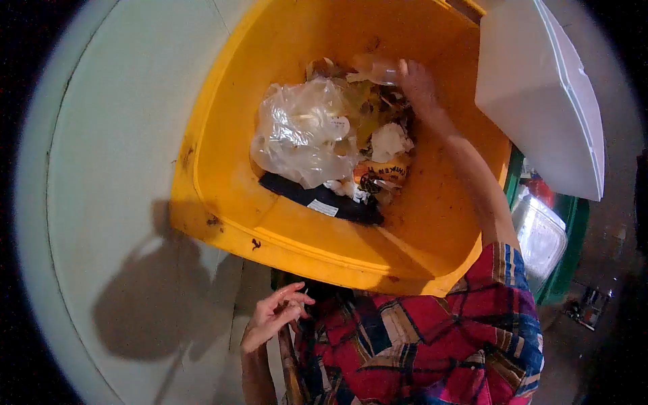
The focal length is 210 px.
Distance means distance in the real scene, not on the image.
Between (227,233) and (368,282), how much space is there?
230mm

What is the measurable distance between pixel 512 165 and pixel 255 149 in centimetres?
60.5

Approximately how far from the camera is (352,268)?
0.990ft

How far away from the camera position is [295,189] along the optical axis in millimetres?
602

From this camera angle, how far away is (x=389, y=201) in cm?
72.6

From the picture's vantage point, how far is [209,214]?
26.7 centimetres

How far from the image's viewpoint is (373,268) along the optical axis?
1.037ft

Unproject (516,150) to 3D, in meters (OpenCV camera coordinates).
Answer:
(0.402, -0.115, 0.311)

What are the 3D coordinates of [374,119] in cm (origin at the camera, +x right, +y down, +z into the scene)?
(14.5, -29.0, 67.5)

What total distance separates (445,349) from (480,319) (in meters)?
0.048

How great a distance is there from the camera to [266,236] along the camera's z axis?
0.941ft

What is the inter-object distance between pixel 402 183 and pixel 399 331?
1.817 ft

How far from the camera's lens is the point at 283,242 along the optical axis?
0.290 m

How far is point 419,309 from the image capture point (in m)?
0.226

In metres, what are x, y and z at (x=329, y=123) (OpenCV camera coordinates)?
(-0.009, -0.194, 0.484)

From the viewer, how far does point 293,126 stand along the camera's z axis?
45.2cm
